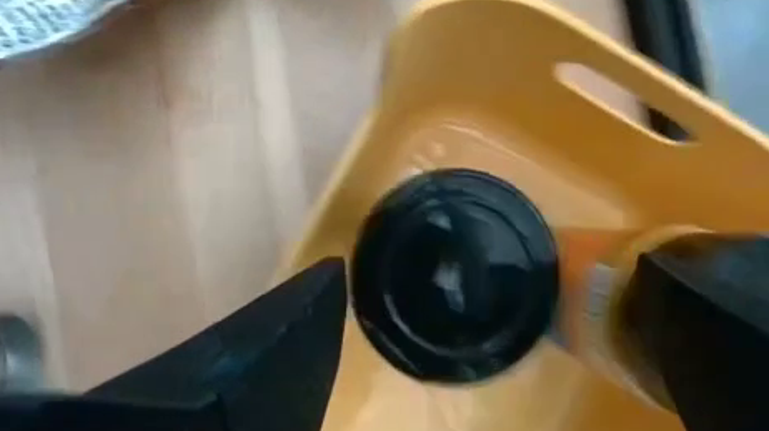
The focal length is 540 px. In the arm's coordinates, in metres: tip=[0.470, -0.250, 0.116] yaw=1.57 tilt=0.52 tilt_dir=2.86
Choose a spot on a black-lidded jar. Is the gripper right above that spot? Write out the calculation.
Black-lidded jar: pixel (456, 258)
Spot straight below the gripper: (483, 288)
Gap right in the image ≈ -0.005 m
Gap up in the image ≈ 0.006 m
Image right, in the arm's axes = (cos(yaw), sin(yaw)) = (cos(1.57), sin(1.57)) = (0.001, 1.000)
Image up, in the arm's axes = (-sin(yaw), cos(yaw)) = (-1.000, 0.001)
Move = gap right × image right + gap up × image up = -0.005 × (0.001, 1.000) + 0.006 × (-1.000, 0.001) = (-0.006, -0.005) m
Target = tip + move = (0.470, -0.250) + (-0.006, -0.005) = (0.464, -0.255) m
Distance to move = √((-0.006)² + (-0.005)²) = 0.008 m
Lined up (within 0.02 m)? 0.008 < 0.02, so yes
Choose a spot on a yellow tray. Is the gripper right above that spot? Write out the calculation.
Yellow tray: pixel (545, 430)
Spot straight below the gripper: (483, 288)
Gap right in the image ≈ 0.053 m
Gap up in the image ≈ -0.060 m
Image right, in the arm's axes = (cos(yaw), sin(yaw)) = (cos(1.57), sin(1.57)) = (0.001, 1.000)
Image up, in the arm's axes = (-sin(yaw), cos(yaw)) = (-1.000, 0.001)
Move = gap right × image right + gap up × image up = 0.053 × (0.001, 1.000) + (-0.060) × (-1.000, 0.001) = (0.060, 0.053) m
Target = tip + move = (0.470, -0.250) + (0.060, 0.053) = (0.530, -0.197) m
Distance to move = √(0.060² + 0.053²) = 0.080 m
Lined up (within 0.02 m)? 0.080 ≥ 0.02, so no
